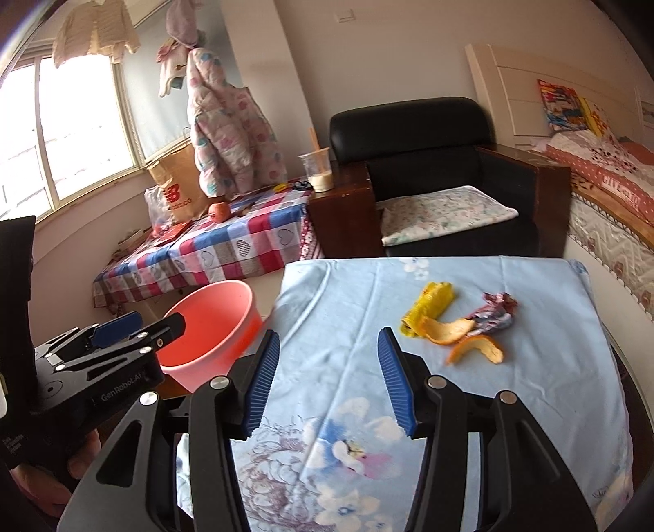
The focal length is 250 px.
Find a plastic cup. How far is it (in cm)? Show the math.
Location: (316, 167)
Opposite edges: (306, 175), (331, 167)
Apparent size = √((331 - 306)² + (175 - 167)²) = 26 px
Real size ≈ 7.6 cm
Distance from the camera = focal length × real size / apparent size = 250 × 7.6 / 26 = 73.1 cm
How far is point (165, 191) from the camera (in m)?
0.96
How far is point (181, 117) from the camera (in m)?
1.20
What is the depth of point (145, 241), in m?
1.14
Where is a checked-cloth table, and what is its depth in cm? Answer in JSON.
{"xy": [212, 249], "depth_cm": 79.7}
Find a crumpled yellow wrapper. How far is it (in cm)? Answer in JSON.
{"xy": [429, 306], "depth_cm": 30.1}
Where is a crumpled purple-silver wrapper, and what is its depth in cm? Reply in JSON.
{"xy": [496, 314], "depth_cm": 24.6}
